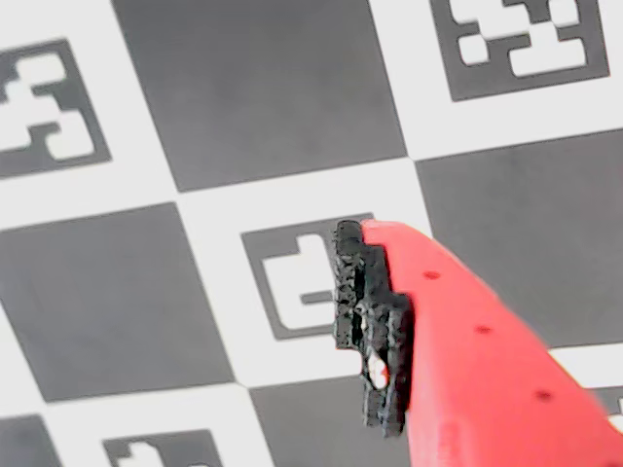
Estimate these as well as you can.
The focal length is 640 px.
<question>What's the range from the camera to pixel [92, 31]?
Options: 29.7 cm | 17.7 cm | 49.9 cm | 10.5 cm</question>
<answer>17.7 cm</answer>
